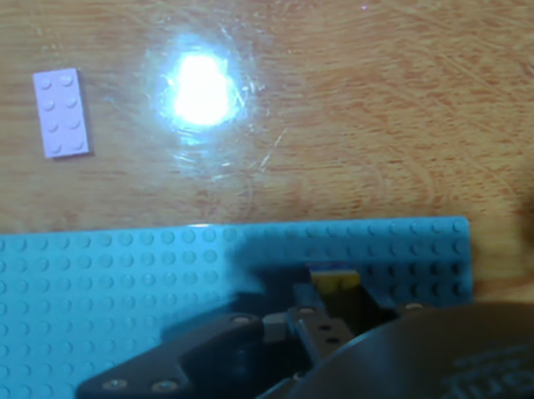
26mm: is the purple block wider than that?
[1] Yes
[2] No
[2] No
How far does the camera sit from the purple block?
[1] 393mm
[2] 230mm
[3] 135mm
[2] 230mm
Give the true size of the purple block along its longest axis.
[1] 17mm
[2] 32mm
[2] 32mm
